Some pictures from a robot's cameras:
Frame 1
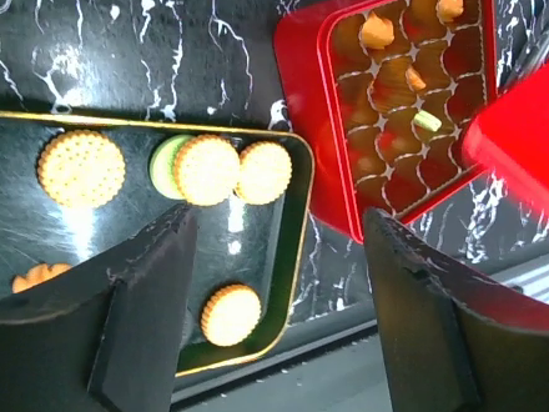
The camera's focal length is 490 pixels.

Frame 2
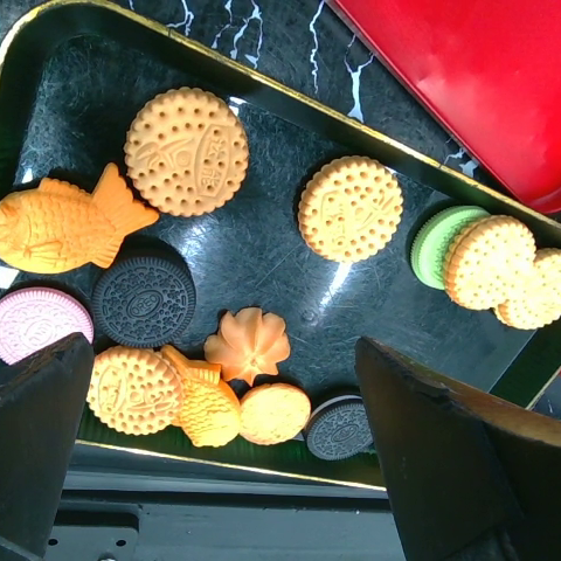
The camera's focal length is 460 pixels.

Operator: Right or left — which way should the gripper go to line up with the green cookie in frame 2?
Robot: right
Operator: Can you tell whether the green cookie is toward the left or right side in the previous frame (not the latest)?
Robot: left
